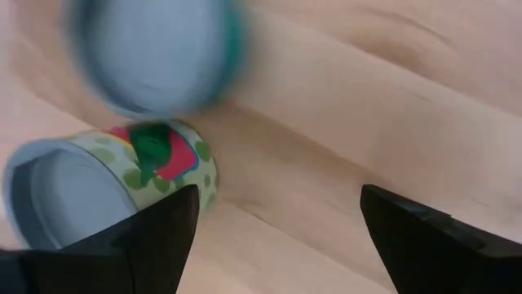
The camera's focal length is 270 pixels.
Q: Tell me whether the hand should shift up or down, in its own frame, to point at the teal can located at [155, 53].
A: Move the gripper up.
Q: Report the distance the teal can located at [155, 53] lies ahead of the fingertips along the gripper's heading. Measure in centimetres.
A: 1.2 centimetres or so.
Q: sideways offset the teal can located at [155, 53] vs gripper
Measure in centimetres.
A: My estimate is 5.0 centimetres left.
